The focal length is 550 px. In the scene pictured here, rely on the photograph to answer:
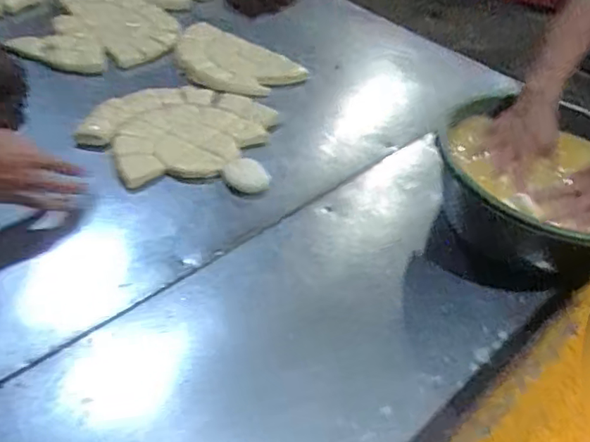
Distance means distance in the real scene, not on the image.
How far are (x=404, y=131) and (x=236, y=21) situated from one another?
506 millimetres

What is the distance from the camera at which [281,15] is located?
1.230 m

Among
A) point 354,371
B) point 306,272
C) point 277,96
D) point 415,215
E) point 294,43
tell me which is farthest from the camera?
point 294,43

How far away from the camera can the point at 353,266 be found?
706 mm

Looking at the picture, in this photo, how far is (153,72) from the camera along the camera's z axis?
989 millimetres

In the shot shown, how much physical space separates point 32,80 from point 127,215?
1.271ft

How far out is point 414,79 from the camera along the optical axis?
1402mm

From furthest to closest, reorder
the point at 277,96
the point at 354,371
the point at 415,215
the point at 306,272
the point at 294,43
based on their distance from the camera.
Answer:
the point at 294,43, the point at 277,96, the point at 415,215, the point at 306,272, the point at 354,371

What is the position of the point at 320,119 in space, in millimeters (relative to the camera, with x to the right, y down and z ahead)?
(44, -173, 929)

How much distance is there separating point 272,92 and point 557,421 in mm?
680

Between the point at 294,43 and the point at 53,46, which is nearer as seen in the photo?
the point at 53,46

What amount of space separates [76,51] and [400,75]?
0.779 metres

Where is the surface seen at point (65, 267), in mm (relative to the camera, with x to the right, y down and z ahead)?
(-270, 54, 641)

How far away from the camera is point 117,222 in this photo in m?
0.700

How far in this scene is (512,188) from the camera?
71.6 centimetres

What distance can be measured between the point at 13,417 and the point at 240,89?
0.618m

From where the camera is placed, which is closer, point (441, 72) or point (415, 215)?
point (415, 215)

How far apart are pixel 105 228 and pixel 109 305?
118 millimetres

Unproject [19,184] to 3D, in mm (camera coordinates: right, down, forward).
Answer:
(-326, -43, 644)

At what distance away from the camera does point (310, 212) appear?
2.508 feet

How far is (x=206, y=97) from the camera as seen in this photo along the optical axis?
90.0 cm

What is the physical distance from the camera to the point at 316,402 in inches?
21.97

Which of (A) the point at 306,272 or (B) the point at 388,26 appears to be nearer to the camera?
(A) the point at 306,272
